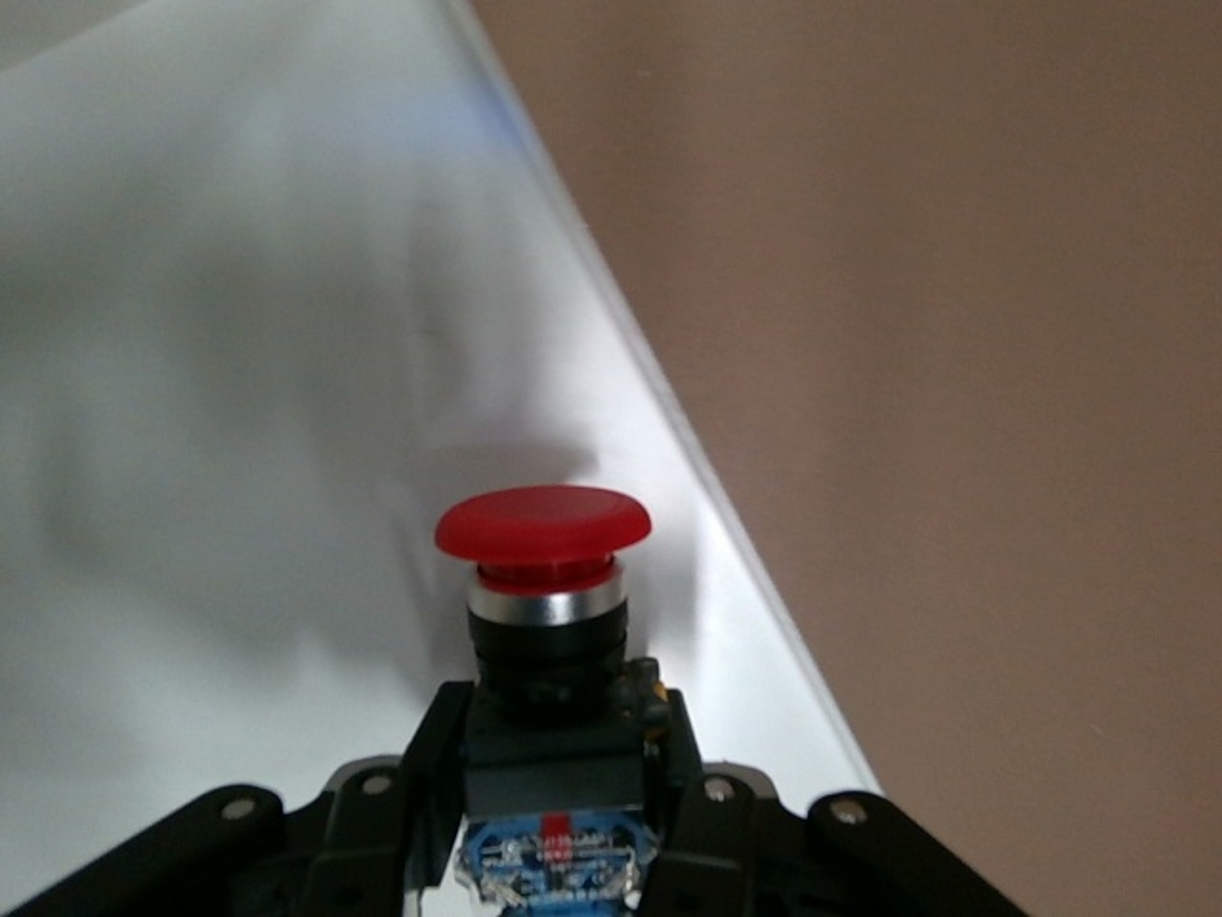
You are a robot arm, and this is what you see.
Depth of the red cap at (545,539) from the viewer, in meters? 0.132m from the camera.
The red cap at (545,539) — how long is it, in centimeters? It measures roughly 3.8cm.
